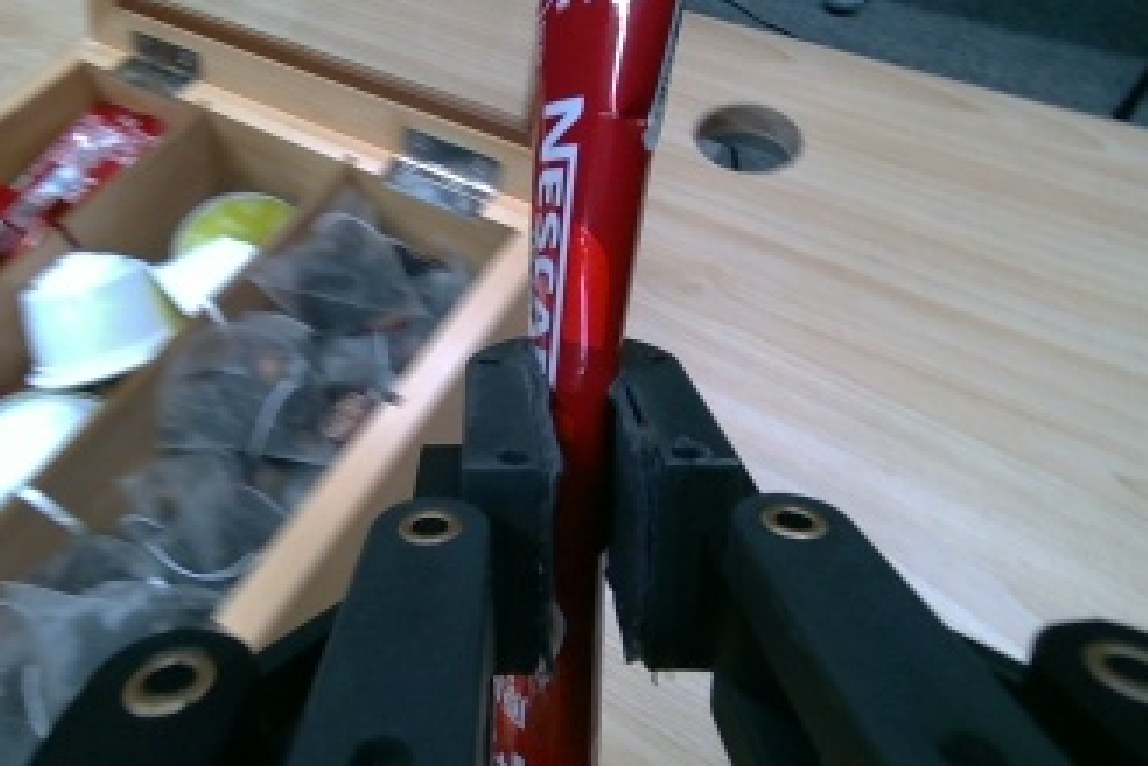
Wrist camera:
If a spotlight crossed the photo starting at the left edge, would it light the white creamer cup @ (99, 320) after or before lighting the centre? before
For someone behind the camera facing the same way, is the white creamer cup on their right-hand side? no
